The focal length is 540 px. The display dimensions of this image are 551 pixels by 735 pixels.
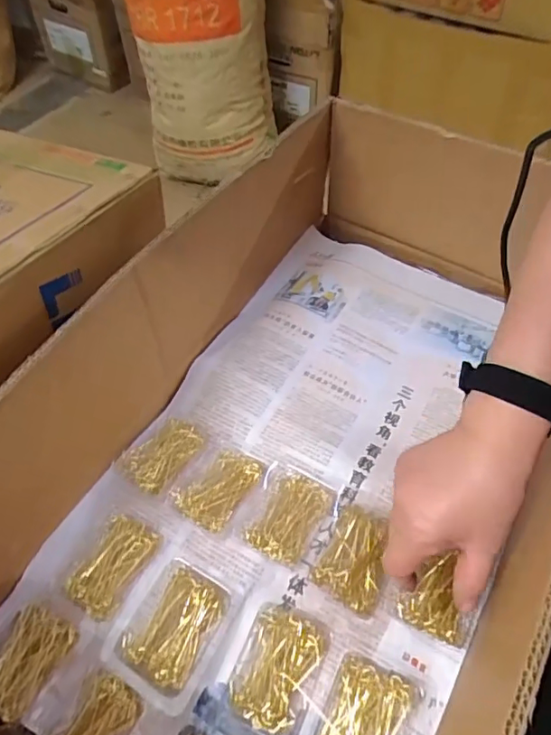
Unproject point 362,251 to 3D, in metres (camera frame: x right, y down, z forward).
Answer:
(0.106, -0.141, 0.640)

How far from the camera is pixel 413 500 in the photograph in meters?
0.356

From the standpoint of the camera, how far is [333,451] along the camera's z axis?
49.0 cm

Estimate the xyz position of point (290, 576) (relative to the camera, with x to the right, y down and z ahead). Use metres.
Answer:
(0.012, 0.164, 0.430)

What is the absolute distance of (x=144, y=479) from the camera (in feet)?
1.560

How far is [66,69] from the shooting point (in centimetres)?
219.3

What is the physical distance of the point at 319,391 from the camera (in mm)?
534

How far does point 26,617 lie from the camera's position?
415 mm

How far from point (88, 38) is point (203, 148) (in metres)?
0.931

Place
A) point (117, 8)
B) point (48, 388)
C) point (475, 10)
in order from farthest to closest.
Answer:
point (117, 8) > point (475, 10) > point (48, 388)

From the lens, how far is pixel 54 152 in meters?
0.613

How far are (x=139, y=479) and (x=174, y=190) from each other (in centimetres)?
138.8

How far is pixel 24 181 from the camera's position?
0.575 metres

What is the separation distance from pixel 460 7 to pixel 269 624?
1.370m

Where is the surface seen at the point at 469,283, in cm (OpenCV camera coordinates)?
(22.7, -9.9, 61.6)

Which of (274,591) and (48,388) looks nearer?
(48,388)

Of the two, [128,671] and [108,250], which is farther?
[108,250]

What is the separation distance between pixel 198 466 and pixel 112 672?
172 millimetres

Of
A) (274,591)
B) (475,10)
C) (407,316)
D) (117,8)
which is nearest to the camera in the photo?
(274,591)

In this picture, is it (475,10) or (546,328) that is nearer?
(546,328)

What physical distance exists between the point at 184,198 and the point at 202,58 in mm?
460

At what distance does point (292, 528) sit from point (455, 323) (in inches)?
11.46

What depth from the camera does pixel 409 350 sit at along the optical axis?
55.9 cm
